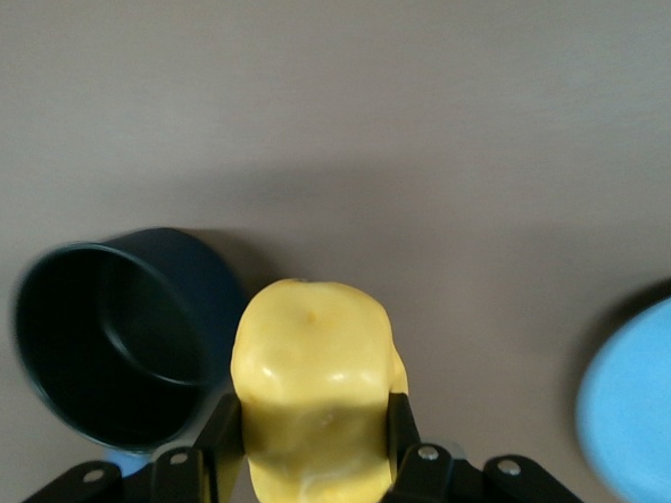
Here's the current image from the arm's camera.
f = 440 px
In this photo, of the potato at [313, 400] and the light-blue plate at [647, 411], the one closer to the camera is the potato.
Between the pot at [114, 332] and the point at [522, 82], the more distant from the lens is the pot at [114, 332].
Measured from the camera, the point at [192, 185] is 369 mm away.
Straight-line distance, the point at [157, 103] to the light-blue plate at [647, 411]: 443 mm.
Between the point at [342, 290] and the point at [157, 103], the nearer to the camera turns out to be the point at [342, 290].
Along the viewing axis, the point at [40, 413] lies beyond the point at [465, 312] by 143 mm.
